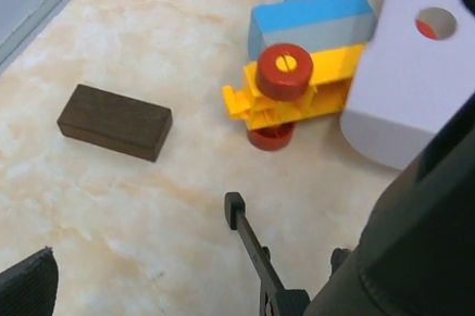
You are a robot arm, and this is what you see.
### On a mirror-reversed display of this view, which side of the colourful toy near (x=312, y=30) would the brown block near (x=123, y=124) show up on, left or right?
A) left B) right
B

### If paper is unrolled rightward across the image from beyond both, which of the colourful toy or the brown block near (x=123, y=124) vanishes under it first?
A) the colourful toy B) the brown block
B

